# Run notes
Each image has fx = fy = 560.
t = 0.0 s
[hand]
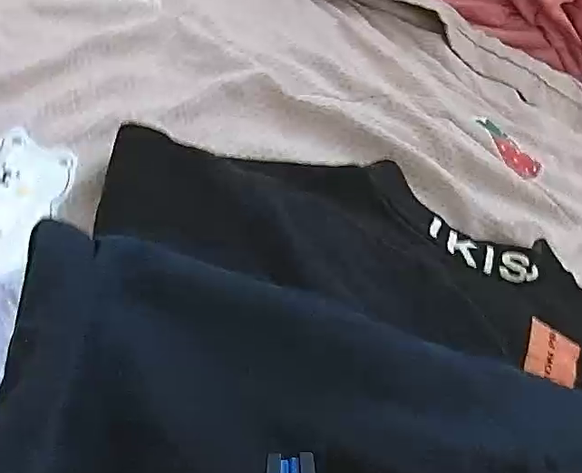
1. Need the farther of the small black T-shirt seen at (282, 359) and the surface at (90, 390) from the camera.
the small black T-shirt seen at (282, 359)
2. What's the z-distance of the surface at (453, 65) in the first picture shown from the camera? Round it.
about 49 cm
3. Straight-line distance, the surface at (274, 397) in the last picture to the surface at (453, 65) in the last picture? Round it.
about 42 cm
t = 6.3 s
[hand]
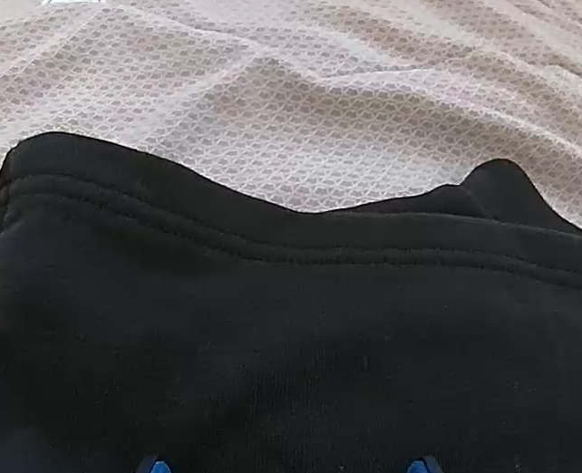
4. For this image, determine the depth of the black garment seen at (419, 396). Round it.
about 12 cm
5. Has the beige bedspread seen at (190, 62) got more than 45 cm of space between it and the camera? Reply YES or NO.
NO
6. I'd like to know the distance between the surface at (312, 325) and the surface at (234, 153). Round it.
about 8 cm
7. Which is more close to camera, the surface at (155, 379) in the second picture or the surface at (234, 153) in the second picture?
the surface at (155, 379) in the second picture
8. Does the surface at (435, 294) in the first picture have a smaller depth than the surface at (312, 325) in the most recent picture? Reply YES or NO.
NO
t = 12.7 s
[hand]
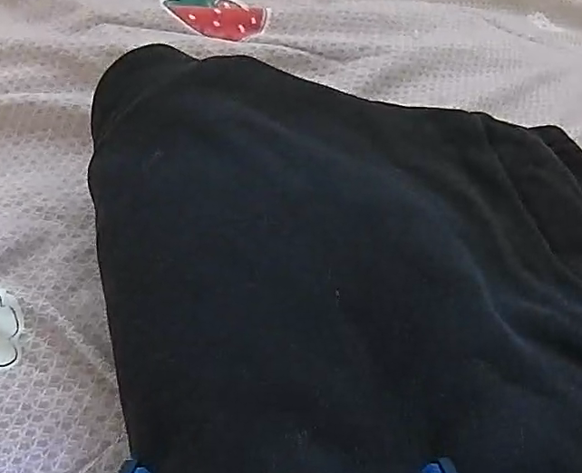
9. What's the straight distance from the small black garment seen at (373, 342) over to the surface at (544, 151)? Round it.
about 12 cm
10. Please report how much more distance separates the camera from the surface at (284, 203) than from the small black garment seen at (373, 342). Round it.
about 2 cm
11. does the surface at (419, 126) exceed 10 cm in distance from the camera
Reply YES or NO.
YES
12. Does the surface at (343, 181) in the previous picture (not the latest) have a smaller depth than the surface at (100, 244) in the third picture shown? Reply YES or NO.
NO
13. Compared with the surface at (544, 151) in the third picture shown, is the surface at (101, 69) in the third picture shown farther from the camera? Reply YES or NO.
YES
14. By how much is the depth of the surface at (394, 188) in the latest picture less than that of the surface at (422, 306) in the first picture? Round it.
10 cm
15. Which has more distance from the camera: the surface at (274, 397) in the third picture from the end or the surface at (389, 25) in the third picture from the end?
the surface at (389, 25) in the third picture from the end
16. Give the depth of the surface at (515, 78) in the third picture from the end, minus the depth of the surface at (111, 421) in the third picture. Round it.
36 cm
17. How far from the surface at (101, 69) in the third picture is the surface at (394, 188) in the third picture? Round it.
about 17 cm
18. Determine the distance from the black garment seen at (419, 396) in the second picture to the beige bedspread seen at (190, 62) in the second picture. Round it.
about 16 cm
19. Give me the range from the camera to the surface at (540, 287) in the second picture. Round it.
about 14 cm
